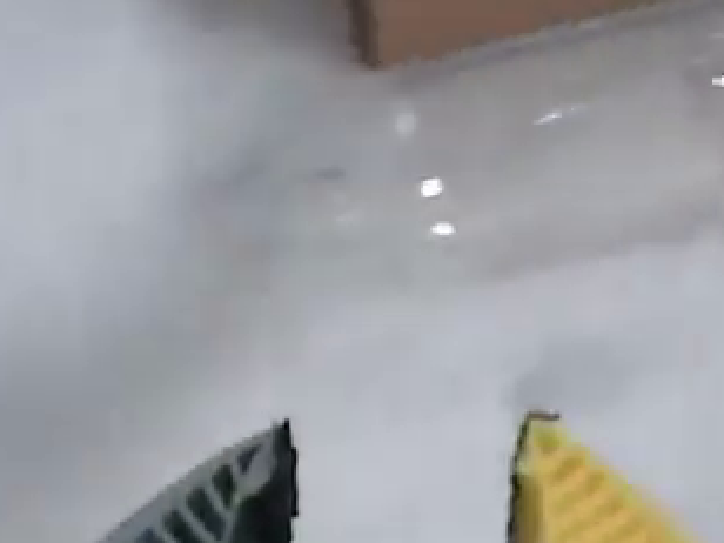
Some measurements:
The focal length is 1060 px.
[request] What's the depth to the spot at [675, 59]?
A) 10.6 cm
B) 20.5 cm
C) 2.8 cm
D) 5.5 cm
[reply] B) 20.5 cm
[request] distance from camera to the spot at [64, 97]?
A) 10.5 cm
B) 20.4 cm
[reply] B) 20.4 cm
[request] What's the distance from my viewpoint to the spot at [316, 349]?
A) 19.6 cm
B) 13.2 cm
C) 8.8 cm
D) 5.9 cm
[reply] A) 19.6 cm
[request] Tell me the distance between the camera and the spot at [10, 10].
A) 20.7 cm
B) 10.1 cm
[reply] A) 20.7 cm
